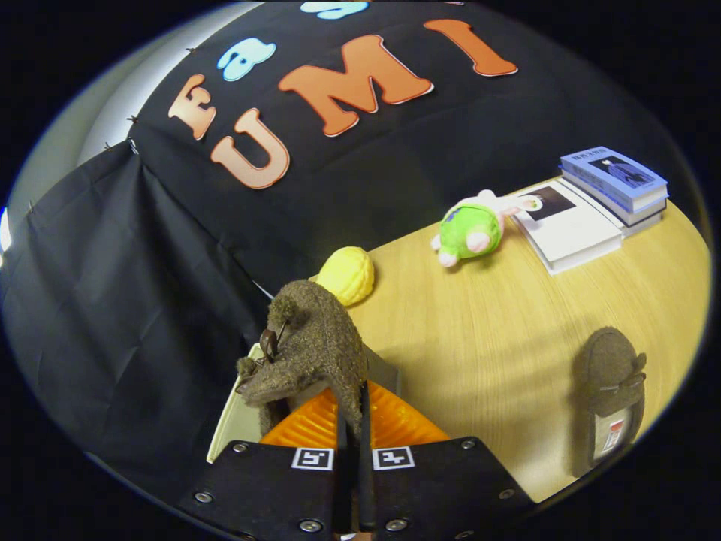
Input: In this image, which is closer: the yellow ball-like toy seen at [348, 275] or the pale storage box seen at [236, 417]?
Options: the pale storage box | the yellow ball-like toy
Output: the pale storage box
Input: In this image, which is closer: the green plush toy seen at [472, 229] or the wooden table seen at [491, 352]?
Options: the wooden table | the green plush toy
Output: the wooden table
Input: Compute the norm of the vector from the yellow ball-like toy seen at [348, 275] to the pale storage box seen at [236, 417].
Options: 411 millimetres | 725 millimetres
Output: 411 millimetres
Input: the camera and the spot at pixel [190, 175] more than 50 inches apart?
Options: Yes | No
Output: No
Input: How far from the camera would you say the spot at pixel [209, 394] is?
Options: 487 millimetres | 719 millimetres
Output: 719 millimetres
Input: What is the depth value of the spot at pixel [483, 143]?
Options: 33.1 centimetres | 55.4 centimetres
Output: 55.4 centimetres
